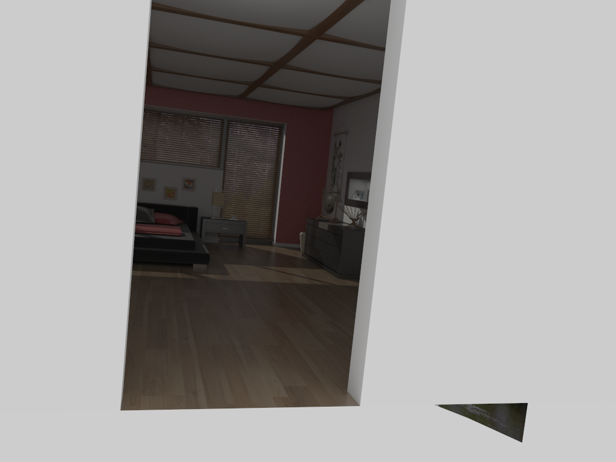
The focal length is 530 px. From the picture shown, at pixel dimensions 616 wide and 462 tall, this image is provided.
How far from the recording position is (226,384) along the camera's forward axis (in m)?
2.93

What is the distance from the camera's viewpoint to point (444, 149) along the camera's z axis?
2780 mm

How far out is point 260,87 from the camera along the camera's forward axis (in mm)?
7389

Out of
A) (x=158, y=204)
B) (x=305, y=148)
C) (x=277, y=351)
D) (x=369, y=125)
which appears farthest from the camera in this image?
(x=305, y=148)

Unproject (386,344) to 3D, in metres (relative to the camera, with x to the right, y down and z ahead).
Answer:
(0.41, 0.60, 2.82)

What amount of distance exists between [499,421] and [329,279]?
9211 mm

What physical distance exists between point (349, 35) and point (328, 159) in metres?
4.92

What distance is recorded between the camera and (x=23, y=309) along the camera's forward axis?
2.33 m

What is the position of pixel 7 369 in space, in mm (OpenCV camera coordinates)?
(-1316, 607, 2337)

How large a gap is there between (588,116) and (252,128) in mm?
6633

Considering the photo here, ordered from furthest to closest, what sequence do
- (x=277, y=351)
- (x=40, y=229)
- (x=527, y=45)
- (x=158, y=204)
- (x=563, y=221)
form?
(x=158, y=204) → (x=277, y=351) → (x=563, y=221) → (x=527, y=45) → (x=40, y=229)

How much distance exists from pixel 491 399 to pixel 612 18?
223 cm

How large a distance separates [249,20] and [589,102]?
2.53 m

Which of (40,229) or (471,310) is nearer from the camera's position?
(40,229)

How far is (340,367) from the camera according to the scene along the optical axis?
339 centimetres

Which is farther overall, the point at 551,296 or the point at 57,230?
the point at 551,296

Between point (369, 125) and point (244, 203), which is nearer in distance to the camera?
point (369, 125)

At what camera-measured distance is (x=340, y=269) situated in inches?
262

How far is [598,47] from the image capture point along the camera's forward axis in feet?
9.71

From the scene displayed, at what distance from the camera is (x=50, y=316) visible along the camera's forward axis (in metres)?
2.36

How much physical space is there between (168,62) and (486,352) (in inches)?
190

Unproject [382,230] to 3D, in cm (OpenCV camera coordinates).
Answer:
(38, 0, 274)

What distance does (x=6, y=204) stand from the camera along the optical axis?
226cm
